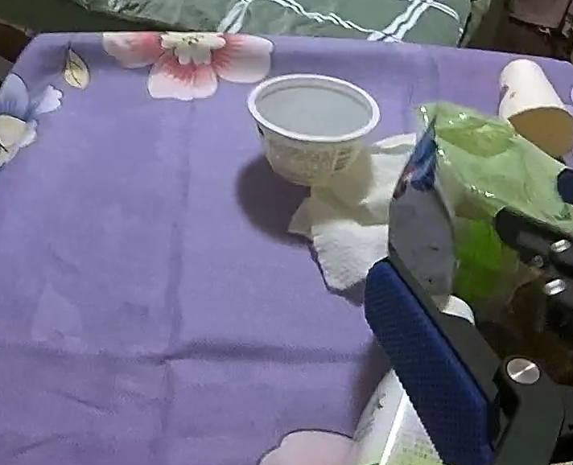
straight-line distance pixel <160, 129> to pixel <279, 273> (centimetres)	16.8
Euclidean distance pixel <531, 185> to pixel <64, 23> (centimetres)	125.2
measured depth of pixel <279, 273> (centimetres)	30.7
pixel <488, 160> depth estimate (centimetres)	29.2
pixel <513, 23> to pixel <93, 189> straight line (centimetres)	302.1
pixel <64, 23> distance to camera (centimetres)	114.0
